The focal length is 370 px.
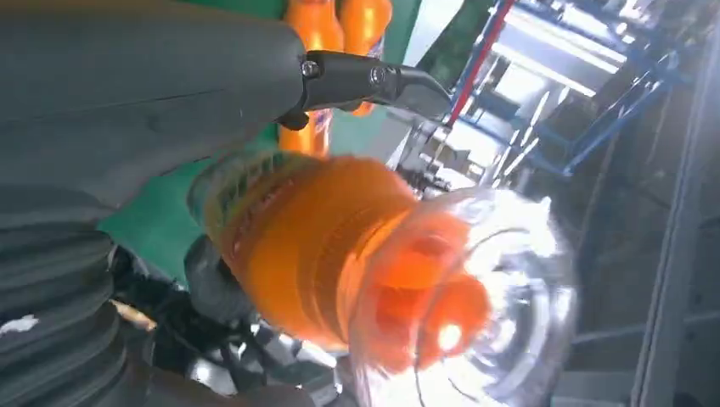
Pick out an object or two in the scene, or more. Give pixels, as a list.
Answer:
- bottle (339, 255)

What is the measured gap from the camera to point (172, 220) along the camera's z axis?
436 millimetres

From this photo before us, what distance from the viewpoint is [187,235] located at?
47.6 cm

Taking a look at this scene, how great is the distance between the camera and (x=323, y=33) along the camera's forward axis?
41.6 cm
